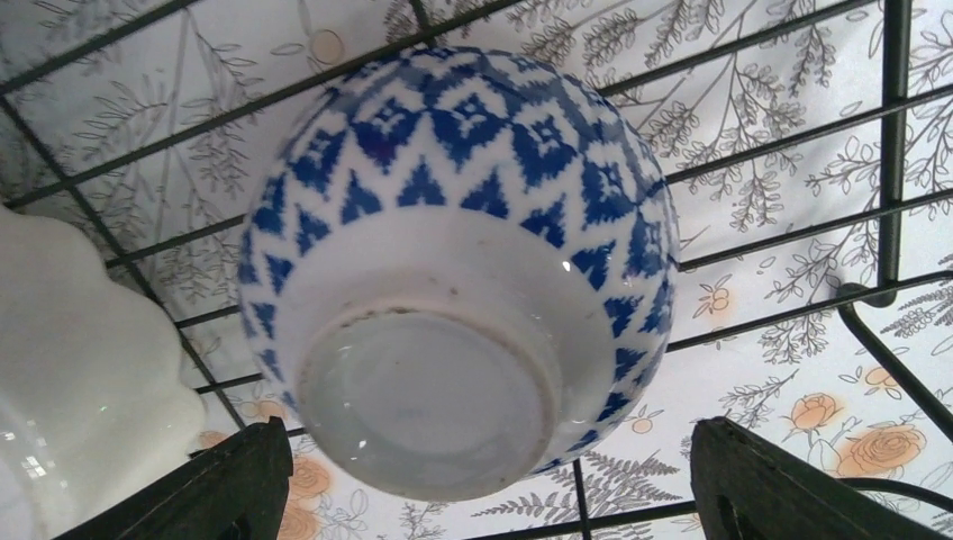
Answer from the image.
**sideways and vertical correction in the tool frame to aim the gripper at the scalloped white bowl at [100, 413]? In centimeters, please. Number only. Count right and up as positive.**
[-11.0, -2.4]

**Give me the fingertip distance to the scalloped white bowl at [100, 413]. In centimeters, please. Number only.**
11.7

